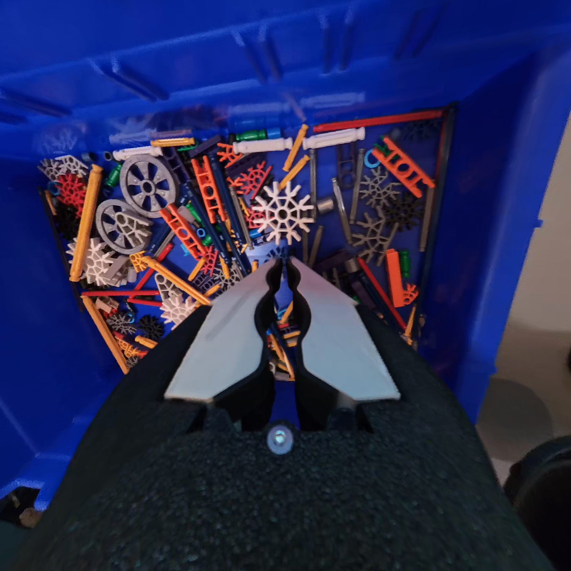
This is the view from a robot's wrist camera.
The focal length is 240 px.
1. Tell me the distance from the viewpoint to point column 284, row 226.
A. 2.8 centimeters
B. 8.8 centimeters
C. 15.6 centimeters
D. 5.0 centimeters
C. 15.6 centimeters
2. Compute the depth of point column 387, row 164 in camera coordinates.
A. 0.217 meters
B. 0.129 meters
B. 0.129 meters
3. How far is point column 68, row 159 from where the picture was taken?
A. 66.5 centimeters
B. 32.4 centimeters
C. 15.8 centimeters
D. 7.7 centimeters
C. 15.8 centimeters
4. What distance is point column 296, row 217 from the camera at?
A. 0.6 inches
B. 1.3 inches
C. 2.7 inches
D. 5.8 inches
D. 5.8 inches
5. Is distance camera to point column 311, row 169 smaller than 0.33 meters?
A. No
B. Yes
B. Yes
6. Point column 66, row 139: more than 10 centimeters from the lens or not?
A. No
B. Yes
B. Yes
